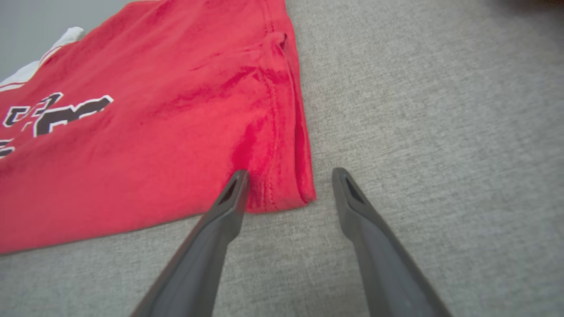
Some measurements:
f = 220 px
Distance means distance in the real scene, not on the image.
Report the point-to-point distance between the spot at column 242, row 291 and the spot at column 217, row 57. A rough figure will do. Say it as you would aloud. One hundred thirty-two millimetres.
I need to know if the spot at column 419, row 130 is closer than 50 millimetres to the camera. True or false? False.
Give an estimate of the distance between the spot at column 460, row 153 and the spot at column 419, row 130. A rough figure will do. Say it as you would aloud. Nineteen millimetres.
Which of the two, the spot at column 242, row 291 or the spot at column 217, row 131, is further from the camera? The spot at column 217, row 131.
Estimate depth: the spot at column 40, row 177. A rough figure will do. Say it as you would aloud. One hundred forty-four millimetres.
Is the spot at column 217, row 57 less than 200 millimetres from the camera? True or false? True.
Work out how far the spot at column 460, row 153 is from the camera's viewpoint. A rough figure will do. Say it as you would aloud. Ninety-one millimetres.
